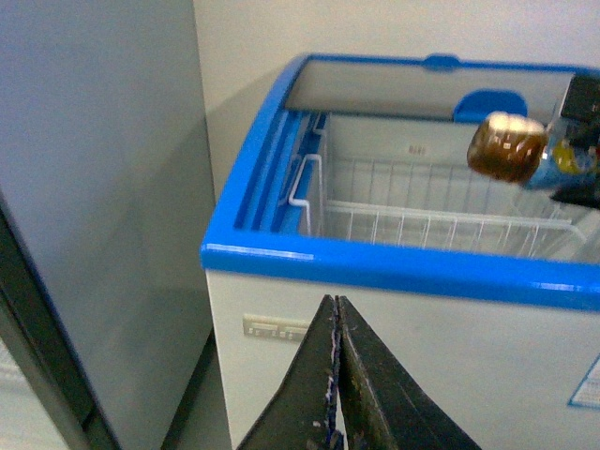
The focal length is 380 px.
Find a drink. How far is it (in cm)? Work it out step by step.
Position in the image: (506, 146)
Endpoints: (474, 134), (540, 159)
Apparent span = √((540 − 474)² + (159 − 134)²) = 71 px
Physical span ≈ 5.6 cm
Distance from the camera = focal length × physical span ÷ apparent span = 380 × 5.6 ÷ 71 = 30.0 cm
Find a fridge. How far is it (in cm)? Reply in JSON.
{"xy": [394, 267], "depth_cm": 26.0}
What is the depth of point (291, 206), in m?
0.393
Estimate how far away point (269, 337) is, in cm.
31.9
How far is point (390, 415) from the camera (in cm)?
6.1
